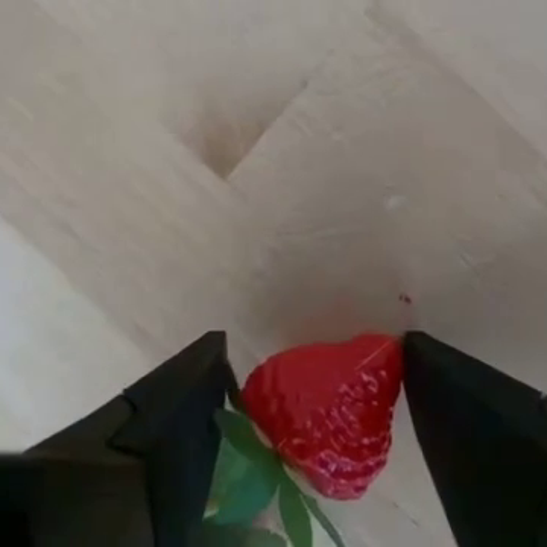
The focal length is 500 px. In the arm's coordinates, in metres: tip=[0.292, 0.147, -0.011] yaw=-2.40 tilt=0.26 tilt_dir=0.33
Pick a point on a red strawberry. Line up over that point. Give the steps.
Red strawberry: pixel (325, 411)
Where the gripper would land: (321, 355)
Gap right in the image ≈ 0.004 m
Gap up in the image ≈ -0.002 m
Image right, in the arm's axes = (cos(yaw), sin(yaw)) = (cos(-2.40), sin(-2.40)) = (-0.737, -0.675)
Image up, in the arm's axes = (-sin(yaw), cos(yaw)) = (0.675, -0.737)
Move = gap right * image right + gap up * image up = 0.004 * (-0.737, -0.675) + (-0.002) * (0.675, -0.737) = (-0.004, -0.001) m
Goal = tip + move = (0.292, 0.147) + (-0.004, -0.001) = (0.288, 0.146) m
Length of the move = sqrt((-0.004)^2 + (-0.001)^2) = 0.004 m
Lined up to begin with (within 0.02 m)? 0.004 < 0.02, so yes
